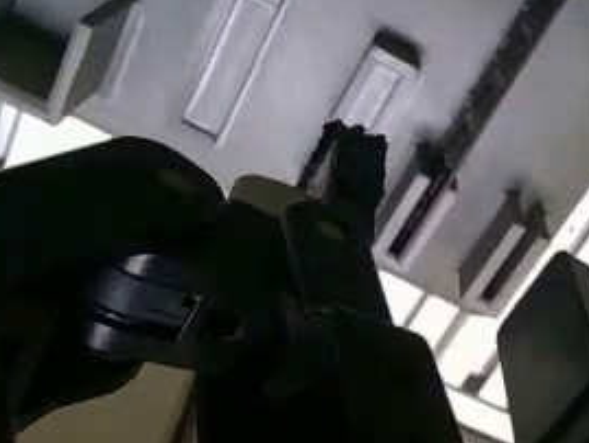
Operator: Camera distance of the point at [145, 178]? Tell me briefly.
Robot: From the viewpoint of this photo, the point at [145, 178] is 106 mm away.
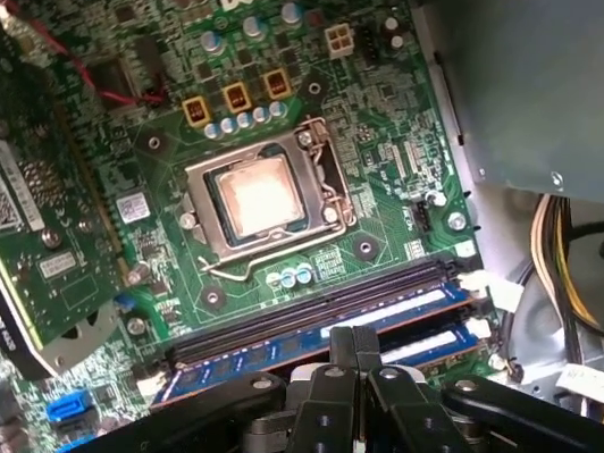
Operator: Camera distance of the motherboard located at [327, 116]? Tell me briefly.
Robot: From the viewpoint of this photo, the motherboard located at [327, 116] is 198 mm away.
